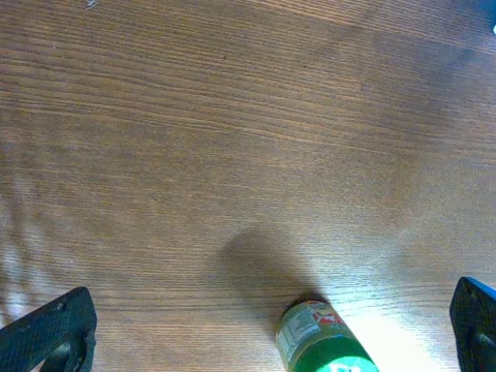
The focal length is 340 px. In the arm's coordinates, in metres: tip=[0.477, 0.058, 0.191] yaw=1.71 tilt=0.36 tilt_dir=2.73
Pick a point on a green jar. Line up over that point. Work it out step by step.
Green jar: pixel (320, 347)
Where the gripper would land: (219, 191)
Offset right in the picture ≈ 0.072 m
Offset up in the picture ≈ -0.113 m
Picture right, in the arm's axes = (cos(yaw), sin(yaw)) = (cos(1.71), sin(1.71)) = (-0.139, 0.990)
Picture up, in the arm's axes = (-sin(yaw), cos(yaw)) = (-0.990, -0.139)
Move = offset right × picture right + offset up × picture up = 0.072 × (-0.139, 0.990) + (-0.113) × (-0.990, -0.139) = (0.102, 0.087) m
Goal = tip + move = (0.477, 0.058) + (0.102, 0.087) = (0.579, 0.145) m
Length of the move = √(0.102² + 0.087²) = 0.134 m
Lined up to begin with (within 0.02 m)? 0.134 ≥ 0.02, so no
